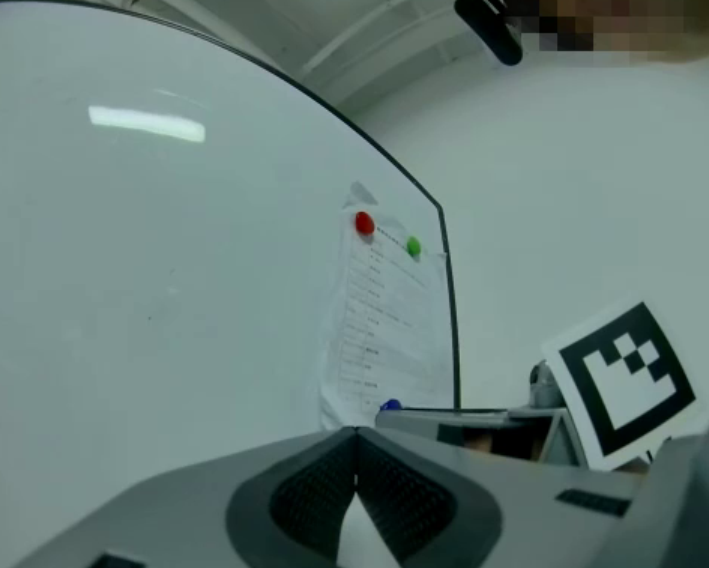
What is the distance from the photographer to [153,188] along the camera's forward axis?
129 mm

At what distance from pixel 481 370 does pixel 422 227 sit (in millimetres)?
342

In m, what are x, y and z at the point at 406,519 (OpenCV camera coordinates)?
(0.020, 0.085, 0.056)

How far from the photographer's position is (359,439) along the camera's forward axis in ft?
0.301

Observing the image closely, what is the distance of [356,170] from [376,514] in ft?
1.174

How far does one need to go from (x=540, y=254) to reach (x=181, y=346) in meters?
0.686

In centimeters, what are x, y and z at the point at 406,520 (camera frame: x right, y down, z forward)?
(2.0, 8.5, 5.5)

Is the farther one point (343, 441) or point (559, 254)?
point (559, 254)

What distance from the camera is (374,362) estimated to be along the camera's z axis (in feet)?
0.685

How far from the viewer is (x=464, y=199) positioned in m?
0.698

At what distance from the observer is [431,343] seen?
11.43 inches

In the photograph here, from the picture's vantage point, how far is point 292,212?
208 mm

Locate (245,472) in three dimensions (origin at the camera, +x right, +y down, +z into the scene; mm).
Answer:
(-36, 61, 55)

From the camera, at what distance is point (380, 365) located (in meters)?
0.213

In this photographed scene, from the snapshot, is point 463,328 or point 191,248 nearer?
point 191,248

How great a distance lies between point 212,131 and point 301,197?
0.355 ft

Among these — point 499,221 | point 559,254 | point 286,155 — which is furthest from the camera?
point 499,221

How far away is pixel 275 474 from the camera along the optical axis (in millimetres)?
56

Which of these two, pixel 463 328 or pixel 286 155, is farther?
pixel 463 328

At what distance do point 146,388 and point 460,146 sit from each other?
1.110m

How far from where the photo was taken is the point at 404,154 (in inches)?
40.32

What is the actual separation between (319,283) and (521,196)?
701 millimetres

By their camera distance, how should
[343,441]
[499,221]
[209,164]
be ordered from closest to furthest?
[343,441], [209,164], [499,221]
